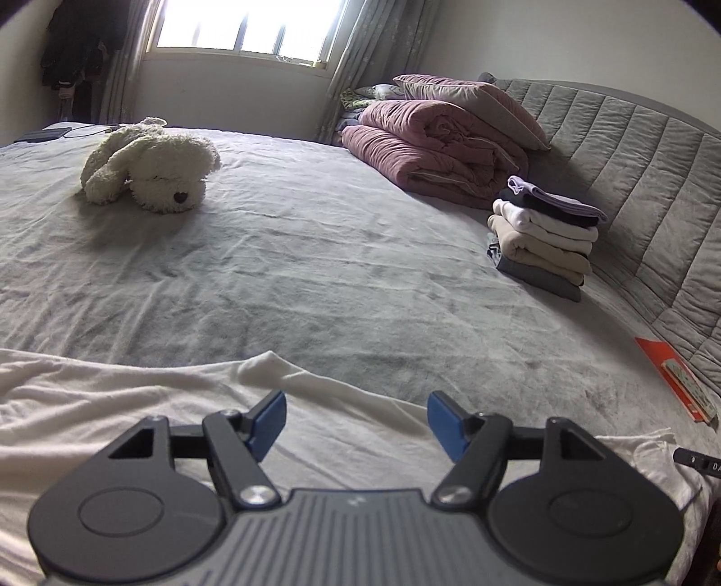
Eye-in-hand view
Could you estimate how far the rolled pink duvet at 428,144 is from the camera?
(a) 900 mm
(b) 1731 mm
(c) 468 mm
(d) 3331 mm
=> (a) 900 mm
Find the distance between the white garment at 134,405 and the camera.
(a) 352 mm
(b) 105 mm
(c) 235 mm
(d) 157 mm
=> (d) 157 mm
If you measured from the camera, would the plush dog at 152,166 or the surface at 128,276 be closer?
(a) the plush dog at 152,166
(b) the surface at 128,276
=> (b) the surface at 128,276
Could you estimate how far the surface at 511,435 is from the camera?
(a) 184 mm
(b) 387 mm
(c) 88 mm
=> (c) 88 mm
